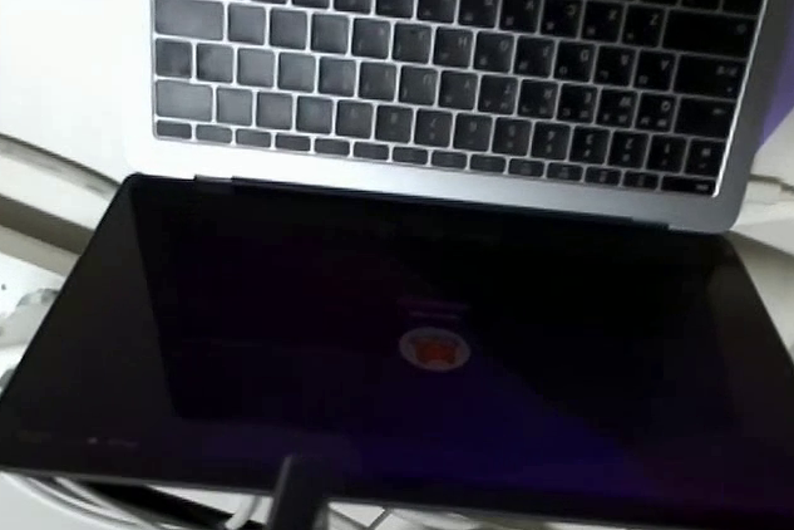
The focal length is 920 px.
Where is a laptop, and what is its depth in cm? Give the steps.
Pixel: (522, 70)
Endpoints: (138, 83), (773, 83)
Apparent size = 773 − 138 = 635 px
Real size ≈ 29.8 cm
Distance from the camera = focal length × real size / apparent size = 920 × 29.8 / 635 = 43.2 cm
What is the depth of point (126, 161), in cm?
45.9
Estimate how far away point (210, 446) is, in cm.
30.9
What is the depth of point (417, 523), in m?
0.54
